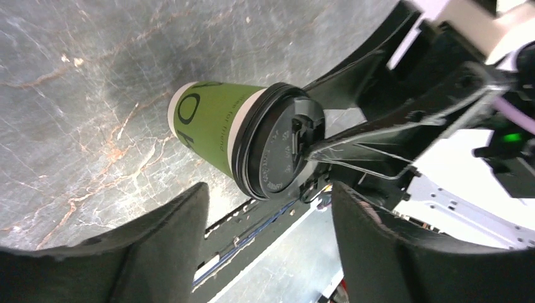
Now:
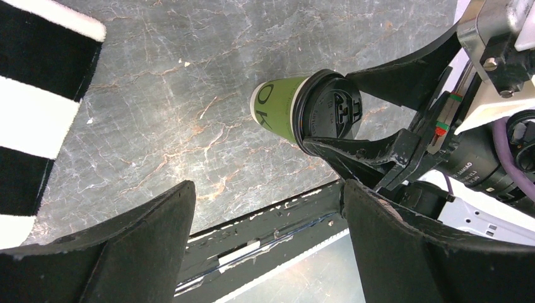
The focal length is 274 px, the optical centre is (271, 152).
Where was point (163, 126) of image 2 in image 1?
[56, 163]
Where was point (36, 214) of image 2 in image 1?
out of view
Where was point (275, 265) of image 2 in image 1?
[238, 271]
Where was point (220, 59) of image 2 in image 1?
[135, 47]
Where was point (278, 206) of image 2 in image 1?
[236, 213]
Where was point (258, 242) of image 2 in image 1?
[218, 256]
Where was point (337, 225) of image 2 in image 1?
[298, 211]
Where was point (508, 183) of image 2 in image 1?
moved
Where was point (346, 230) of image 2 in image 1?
[307, 213]
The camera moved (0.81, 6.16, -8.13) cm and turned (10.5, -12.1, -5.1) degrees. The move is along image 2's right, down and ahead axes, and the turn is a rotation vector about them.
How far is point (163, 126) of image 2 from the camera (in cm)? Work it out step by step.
Match in image 1: (56, 163)
Lens distortion: small
Without the rotation = (56, 163) rotated by (-10.5, 12.1, 5.1) degrees = (132, 195)
Disparity in y = 195 - 126 = 69 px
Pixels from centre = 195 - 152 = 43 px
Depth = (focal length · move down - pixels from centre · move ahead) / disparity = (274 · 6.16 - 43 · (-8.13)) / 69 = (1687.84 - (-349.59)) / 69 = 2037.43 / 69 = 29.5 cm
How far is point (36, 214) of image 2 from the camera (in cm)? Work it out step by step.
Match in image 1: out of view, so can't triangulate
Estimated depth ≈ 23.9 cm
